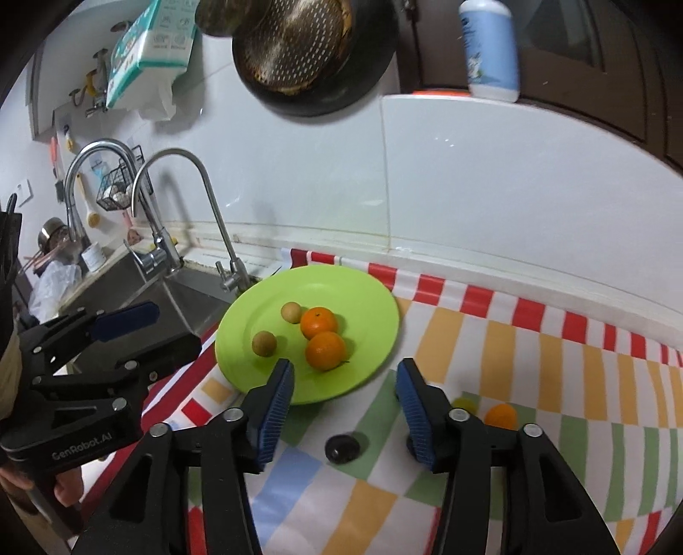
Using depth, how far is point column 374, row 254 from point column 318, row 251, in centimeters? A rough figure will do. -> 9 cm.
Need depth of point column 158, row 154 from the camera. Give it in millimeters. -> 214 mm.
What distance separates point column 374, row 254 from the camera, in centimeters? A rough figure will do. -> 35 cm.
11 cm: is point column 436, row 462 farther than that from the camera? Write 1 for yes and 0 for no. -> 0
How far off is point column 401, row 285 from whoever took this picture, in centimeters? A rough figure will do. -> 34 cm.
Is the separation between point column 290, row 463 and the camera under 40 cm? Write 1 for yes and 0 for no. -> 1
